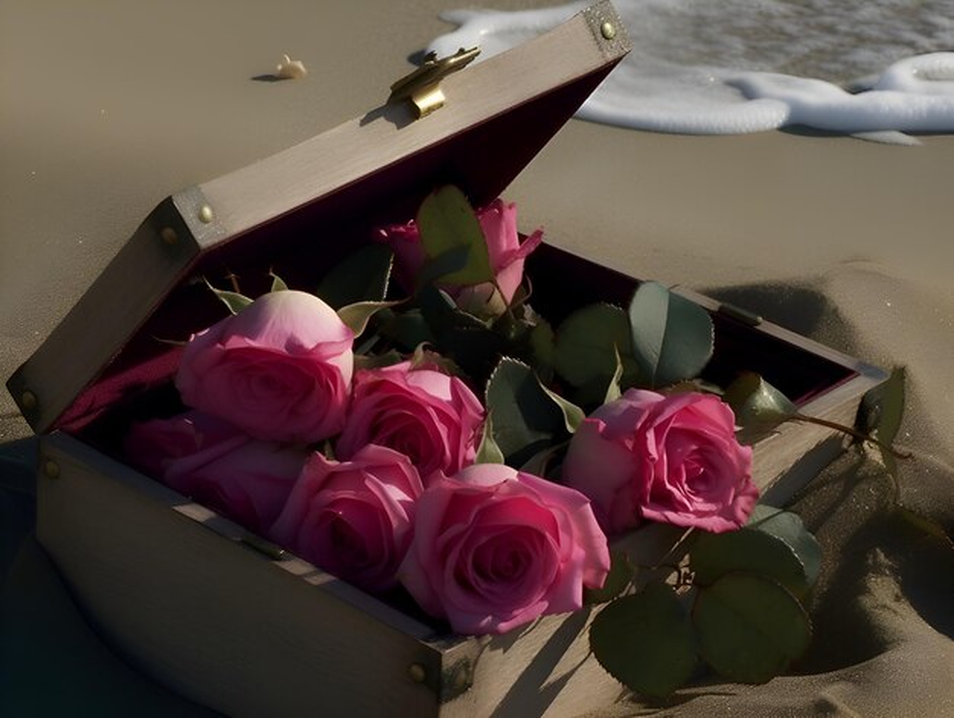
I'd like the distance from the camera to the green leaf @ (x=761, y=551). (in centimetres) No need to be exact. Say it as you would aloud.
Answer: ninety-six centimetres
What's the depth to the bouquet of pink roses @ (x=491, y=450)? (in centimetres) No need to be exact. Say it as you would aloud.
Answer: ninety-two centimetres
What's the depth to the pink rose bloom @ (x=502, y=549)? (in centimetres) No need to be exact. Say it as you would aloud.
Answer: eighty-eight centimetres
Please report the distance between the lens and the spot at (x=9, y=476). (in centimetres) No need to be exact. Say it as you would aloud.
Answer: one hundred thirteen centimetres
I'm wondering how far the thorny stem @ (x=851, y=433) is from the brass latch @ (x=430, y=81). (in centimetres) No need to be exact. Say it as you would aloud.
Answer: twenty-three centimetres
